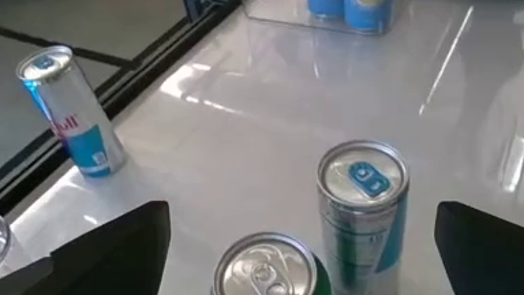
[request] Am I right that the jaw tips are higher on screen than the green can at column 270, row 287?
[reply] Yes.
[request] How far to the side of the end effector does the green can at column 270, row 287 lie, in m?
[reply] Left 0.010 m.
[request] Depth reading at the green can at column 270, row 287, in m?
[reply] Approx. 0.222 m.
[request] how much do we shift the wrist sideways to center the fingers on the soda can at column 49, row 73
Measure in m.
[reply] Left 0.206 m.
